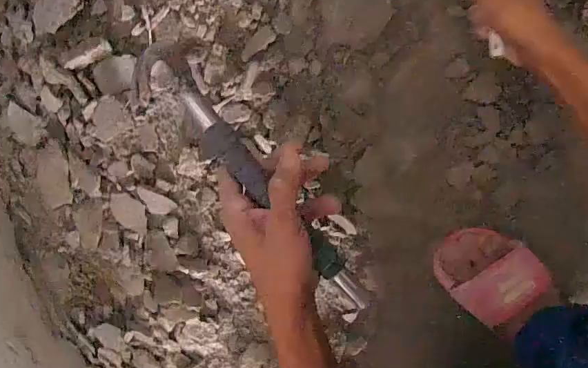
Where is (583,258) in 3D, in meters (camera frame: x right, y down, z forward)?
(0.354, 0.101, 0.436)

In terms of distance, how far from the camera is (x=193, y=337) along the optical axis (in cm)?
56.3

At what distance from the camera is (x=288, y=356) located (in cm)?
33.0

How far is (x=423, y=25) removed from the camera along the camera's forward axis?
1.347 ft

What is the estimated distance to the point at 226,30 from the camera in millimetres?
450

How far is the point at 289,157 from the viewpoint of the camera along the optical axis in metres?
0.34

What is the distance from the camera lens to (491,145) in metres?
0.42

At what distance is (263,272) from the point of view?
1.052 feet

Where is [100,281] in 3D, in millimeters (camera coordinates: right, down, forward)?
(-298, 145, 583)

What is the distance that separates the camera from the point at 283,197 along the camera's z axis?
33.0cm

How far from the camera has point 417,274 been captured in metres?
0.49
